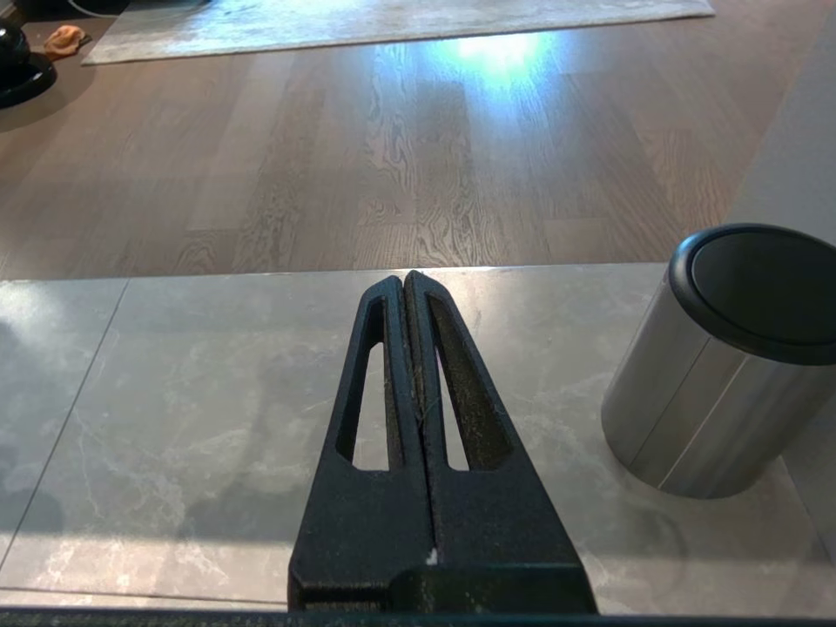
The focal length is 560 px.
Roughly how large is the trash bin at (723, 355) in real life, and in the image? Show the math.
True size ≈ 33.7 cm
Endpoints: (624, 464), (825, 244)
Apparent size = √((825 − 624)² + (464 − 244)²) = 298 px
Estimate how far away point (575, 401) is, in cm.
80.3
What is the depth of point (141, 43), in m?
1.722
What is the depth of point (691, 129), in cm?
118.3
